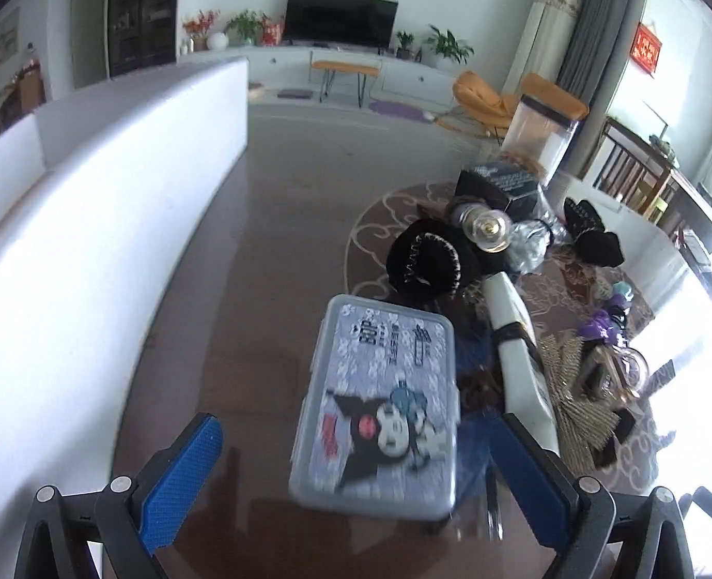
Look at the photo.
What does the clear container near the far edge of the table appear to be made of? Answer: It appears to be made of transparent plastic or glass.
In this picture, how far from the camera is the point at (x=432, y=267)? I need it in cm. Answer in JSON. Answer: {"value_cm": 16}
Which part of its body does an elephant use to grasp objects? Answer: An elephant uses its trunk to grasp objects.
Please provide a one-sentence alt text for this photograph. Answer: A robotic gripper is positioned above a dark tabletop holding a cartoon-printed case and a cluster of small accessories, with a living area in the background.
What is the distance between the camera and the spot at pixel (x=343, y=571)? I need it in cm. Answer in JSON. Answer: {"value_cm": 9}
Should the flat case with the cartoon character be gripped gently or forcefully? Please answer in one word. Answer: Gently
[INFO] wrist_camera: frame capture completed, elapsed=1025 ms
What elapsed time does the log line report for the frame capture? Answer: 1025 ms
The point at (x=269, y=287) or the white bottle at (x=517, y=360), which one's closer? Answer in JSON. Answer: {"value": "white bottle"}
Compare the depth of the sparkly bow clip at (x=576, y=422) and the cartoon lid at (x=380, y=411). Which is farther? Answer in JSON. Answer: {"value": "sparkly bow clip"}
